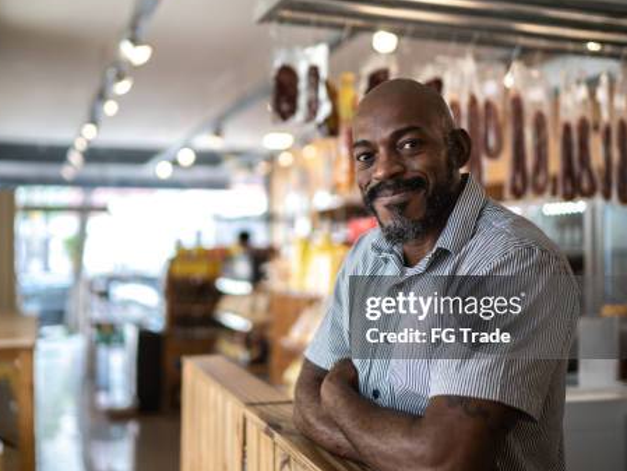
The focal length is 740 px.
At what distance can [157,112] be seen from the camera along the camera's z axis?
1031cm

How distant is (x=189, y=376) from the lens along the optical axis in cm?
293

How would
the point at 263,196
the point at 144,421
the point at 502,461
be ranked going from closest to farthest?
the point at 502,461 < the point at 144,421 < the point at 263,196

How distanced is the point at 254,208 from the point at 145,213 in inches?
101

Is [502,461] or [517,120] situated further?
[517,120]

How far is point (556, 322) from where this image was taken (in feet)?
4.72

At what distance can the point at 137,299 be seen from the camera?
394 inches

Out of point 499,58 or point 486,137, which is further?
point 499,58

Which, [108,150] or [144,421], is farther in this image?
[108,150]

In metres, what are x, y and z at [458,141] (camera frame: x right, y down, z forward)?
(0.32, -0.21, 1.67)

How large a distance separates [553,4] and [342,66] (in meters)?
5.31

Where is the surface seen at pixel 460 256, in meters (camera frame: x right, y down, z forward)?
(0.31, 0.04, 1.56)

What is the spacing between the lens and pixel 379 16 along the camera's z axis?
2705mm

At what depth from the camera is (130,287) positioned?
11081 millimetres

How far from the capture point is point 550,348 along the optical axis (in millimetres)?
1428

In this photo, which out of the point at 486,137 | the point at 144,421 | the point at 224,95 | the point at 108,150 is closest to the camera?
the point at 486,137

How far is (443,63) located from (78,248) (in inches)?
554

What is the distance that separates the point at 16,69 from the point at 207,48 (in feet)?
7.55

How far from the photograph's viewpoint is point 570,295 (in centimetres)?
147

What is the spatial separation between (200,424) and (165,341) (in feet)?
17.4

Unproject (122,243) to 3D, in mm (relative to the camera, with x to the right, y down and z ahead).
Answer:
(-4490, 198, 17126)

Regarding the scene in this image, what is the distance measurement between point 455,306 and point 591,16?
1.86 m

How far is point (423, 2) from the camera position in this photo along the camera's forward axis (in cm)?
259
